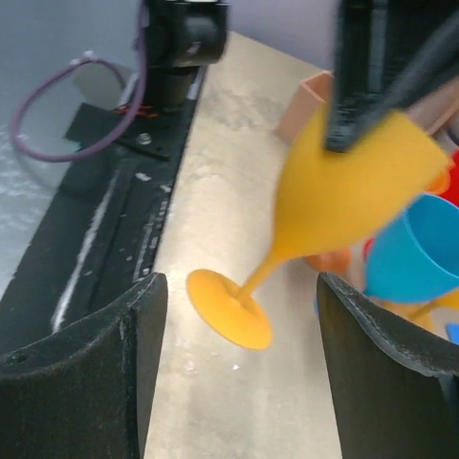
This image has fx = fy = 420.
### Sideways bump of the blue cup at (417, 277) with the gripper: leading edge is left or right, camera view?
(A) left (B) right
B

### Turning the picture 90 degrees clockwise into portrait, which half would hold the blue cup, the top or bottom?
(A) top (B) bottom
B

